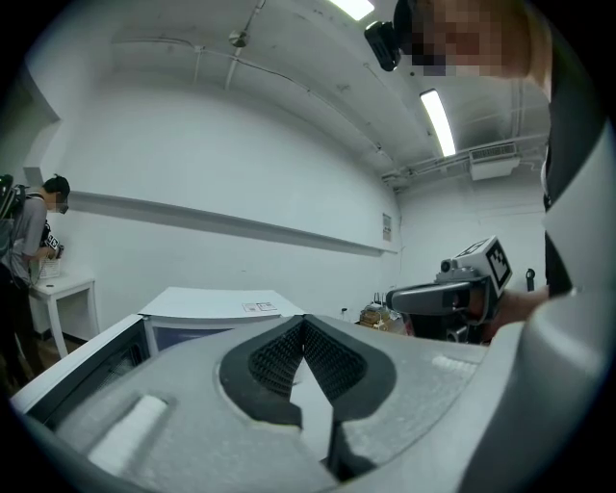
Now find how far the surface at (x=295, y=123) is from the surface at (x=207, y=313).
7.3 feet.
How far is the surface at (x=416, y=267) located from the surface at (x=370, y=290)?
4.1 feet.
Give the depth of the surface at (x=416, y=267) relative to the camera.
8.9 feet.
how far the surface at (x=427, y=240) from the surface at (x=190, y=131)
13.6 feet.
